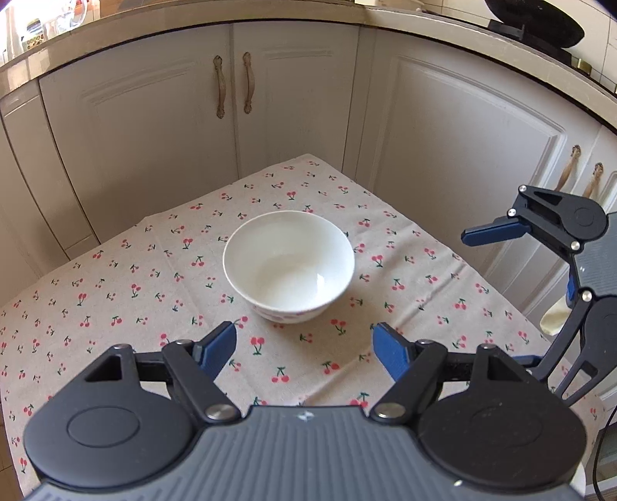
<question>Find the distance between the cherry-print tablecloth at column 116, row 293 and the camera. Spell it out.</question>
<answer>Twenty-six centimetres</answer>
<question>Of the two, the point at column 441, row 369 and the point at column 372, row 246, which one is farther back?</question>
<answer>The point at column 372, row 246</answer>
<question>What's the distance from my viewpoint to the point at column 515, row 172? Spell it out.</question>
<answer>Fifty centimetres</answer>
